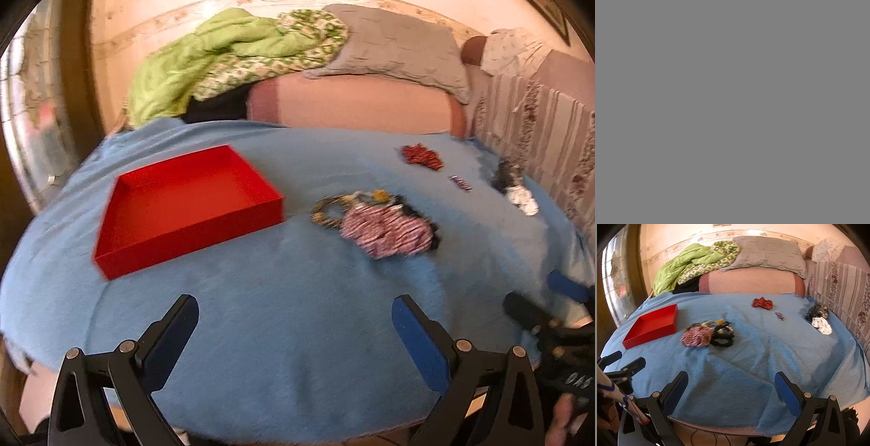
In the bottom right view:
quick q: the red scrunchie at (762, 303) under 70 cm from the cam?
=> Yes
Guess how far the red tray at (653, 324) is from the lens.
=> ~36.9 cm
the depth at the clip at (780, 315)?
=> ~36.9 cm
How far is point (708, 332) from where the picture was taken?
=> ~23.0 cm
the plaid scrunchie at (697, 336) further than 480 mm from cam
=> No
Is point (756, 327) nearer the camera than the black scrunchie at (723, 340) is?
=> No
